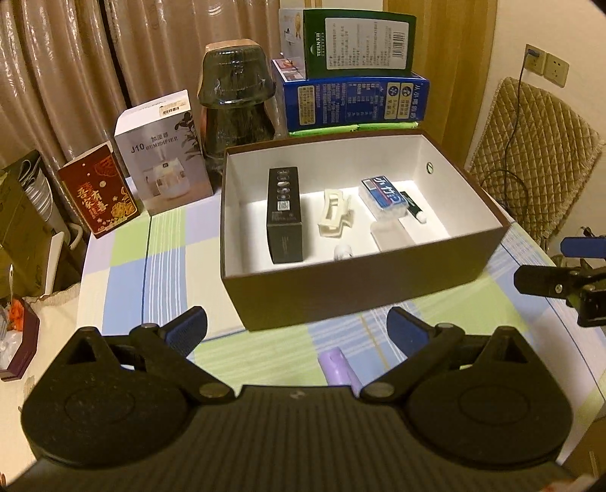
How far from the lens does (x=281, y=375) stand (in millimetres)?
302

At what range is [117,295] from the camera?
14.71 inches

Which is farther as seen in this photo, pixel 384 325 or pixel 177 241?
pixel 177 241

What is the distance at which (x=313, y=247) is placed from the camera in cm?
42.5

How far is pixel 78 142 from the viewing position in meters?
1.059

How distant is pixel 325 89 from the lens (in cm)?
42.7

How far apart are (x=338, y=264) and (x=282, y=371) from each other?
0.488 feet

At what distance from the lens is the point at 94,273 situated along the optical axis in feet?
1.313

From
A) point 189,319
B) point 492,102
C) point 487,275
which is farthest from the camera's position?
point 492,102

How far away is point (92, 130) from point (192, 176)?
1.161 m

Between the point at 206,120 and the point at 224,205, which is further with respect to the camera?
the point at 206,120

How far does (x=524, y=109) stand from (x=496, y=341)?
37.86 inches

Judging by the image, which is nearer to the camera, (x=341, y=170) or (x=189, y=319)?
(x=189, y=319)

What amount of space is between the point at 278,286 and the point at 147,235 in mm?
318

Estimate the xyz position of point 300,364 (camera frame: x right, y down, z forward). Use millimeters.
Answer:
(2, 143, 311)

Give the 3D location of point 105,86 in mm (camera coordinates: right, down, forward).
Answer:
(-916, -744, 956)

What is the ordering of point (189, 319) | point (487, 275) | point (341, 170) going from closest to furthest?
point (189, 319) → point (487, 275) → point (341, 170)

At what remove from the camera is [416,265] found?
0.288 m

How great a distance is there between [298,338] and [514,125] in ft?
3.055

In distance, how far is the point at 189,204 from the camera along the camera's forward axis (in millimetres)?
508

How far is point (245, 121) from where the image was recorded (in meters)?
0.423

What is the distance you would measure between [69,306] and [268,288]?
0.805 metres

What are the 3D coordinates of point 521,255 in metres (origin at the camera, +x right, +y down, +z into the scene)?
(0.397, 0.023, 0.387)
